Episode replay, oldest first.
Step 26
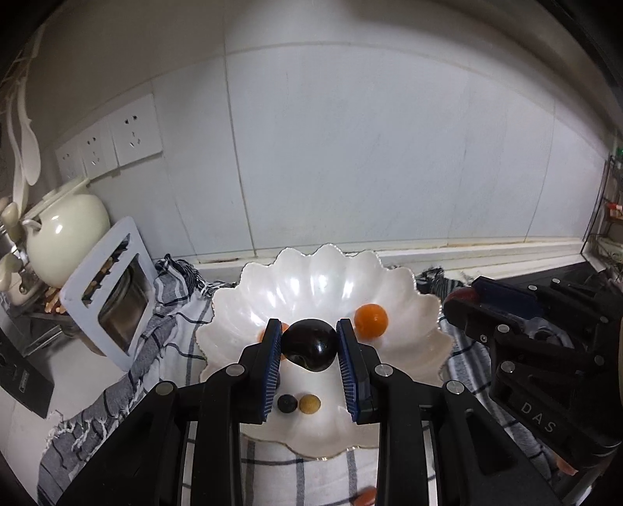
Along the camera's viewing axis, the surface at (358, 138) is 275 mm out.
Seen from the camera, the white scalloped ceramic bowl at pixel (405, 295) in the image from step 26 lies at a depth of 304 mm.
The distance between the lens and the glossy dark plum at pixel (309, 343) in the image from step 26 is 109 mm.
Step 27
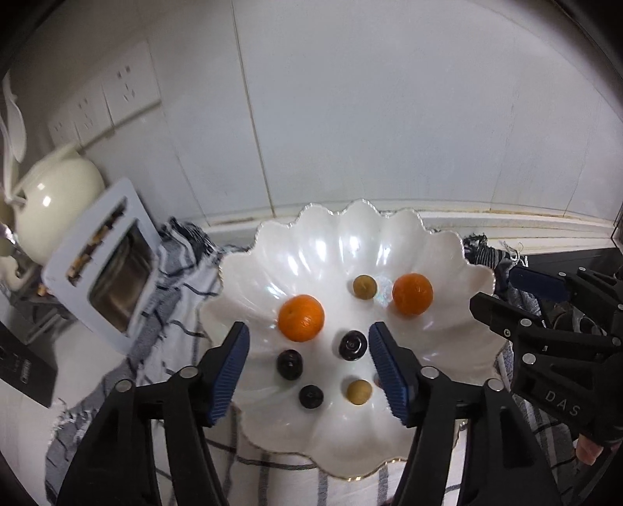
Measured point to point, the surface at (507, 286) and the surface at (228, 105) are 392 mm apart.
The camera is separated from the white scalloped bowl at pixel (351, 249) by 292 mm.
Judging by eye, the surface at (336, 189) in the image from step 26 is 320 mm from the camera.
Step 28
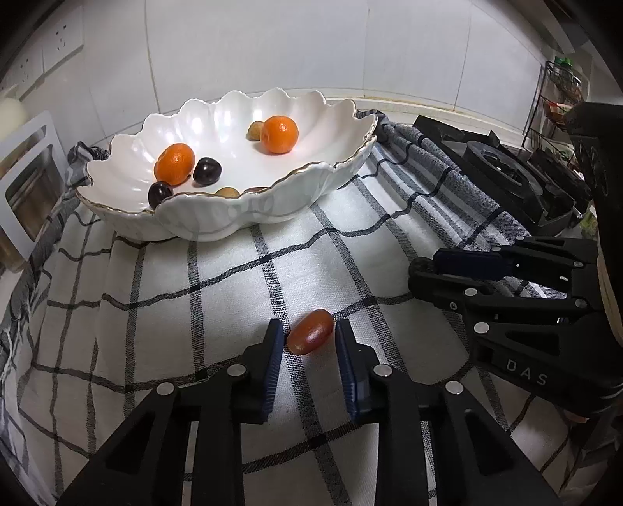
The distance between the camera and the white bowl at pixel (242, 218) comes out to 131 mm.
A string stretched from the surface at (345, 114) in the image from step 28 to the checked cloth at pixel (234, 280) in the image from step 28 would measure 206 mm.
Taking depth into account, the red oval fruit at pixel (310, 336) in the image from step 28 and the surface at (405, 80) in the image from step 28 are 474 mm apart.
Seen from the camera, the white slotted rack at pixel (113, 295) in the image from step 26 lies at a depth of 255 mm.
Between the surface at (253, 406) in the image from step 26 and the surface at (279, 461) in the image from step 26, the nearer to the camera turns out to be the surface at (253, 406) in the image from step 26.
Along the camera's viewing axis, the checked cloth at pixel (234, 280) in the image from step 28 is 153 mm out.
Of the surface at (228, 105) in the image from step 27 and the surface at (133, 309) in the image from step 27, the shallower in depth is the surface at (228, 105) in the image from step 27.
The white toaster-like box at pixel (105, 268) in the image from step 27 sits 215 mm from the camera.
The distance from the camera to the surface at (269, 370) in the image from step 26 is 80 mm.
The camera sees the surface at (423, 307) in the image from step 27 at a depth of 223 mm.
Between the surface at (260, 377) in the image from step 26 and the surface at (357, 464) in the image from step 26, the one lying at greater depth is the surface at (357, 464) in the image from step 26.
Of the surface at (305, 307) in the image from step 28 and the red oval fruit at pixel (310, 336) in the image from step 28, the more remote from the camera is the surface at (305, 307) in the image from step 28.
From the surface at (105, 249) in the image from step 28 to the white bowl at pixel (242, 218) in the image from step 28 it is 164 mm.
